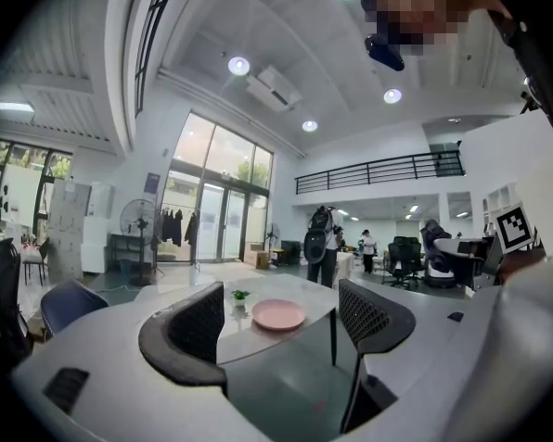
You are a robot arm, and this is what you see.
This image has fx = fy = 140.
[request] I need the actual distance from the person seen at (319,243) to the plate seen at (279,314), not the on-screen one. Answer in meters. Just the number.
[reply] 1.36
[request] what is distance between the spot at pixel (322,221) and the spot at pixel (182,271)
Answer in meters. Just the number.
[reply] 3.30
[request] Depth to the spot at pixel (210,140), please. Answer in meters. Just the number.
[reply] 3.76
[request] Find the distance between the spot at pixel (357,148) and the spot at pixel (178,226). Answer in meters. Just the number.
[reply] 6.14
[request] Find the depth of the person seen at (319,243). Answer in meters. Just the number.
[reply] 1.83
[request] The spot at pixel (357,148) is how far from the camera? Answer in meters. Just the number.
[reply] 4.33
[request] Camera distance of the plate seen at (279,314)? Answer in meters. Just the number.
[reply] 0.60
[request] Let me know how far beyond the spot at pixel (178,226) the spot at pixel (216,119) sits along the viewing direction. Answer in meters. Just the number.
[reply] 0.77
